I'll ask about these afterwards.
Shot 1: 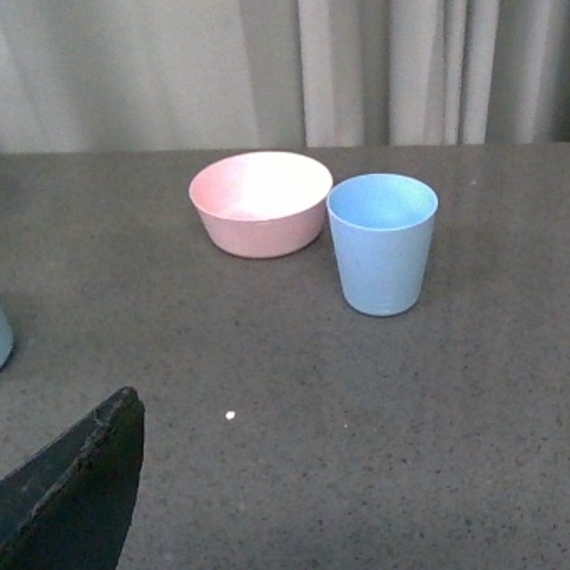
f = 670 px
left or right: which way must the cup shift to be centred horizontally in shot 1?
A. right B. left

B

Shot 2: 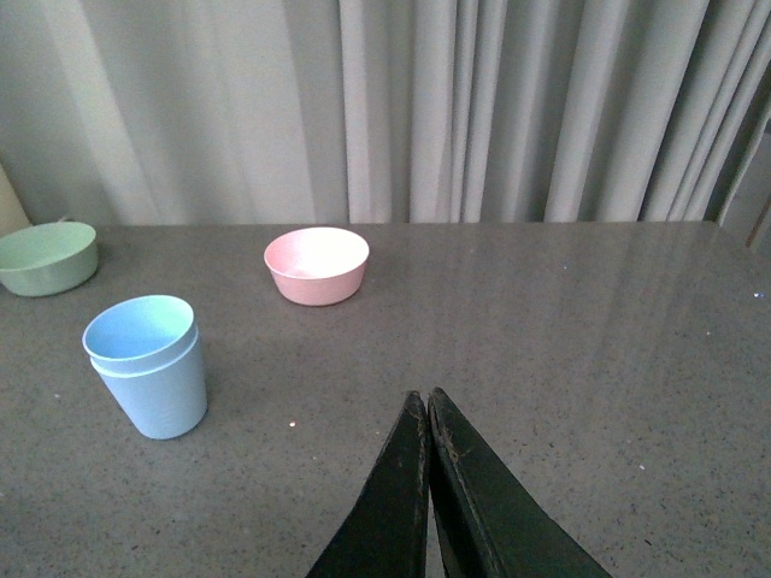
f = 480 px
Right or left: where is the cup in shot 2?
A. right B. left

B

